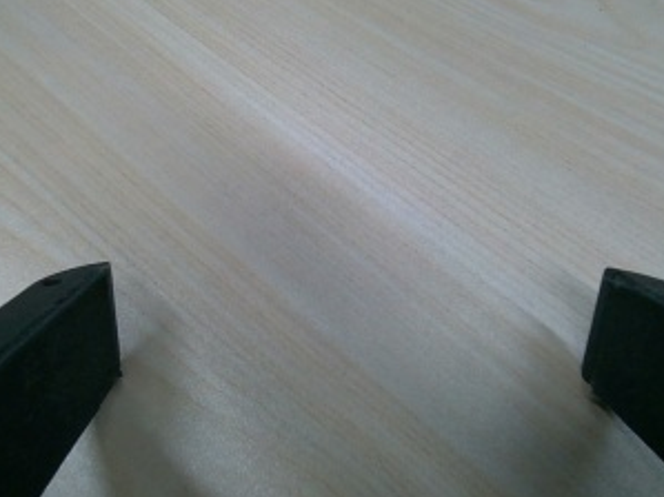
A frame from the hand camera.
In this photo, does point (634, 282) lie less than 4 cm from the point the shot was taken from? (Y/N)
N
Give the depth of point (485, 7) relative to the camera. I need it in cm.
14.8 cm
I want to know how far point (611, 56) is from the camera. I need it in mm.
141 mm
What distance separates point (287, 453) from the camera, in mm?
89 mm
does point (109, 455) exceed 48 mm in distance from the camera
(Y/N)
Y
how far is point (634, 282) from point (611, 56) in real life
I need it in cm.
9.6 cm
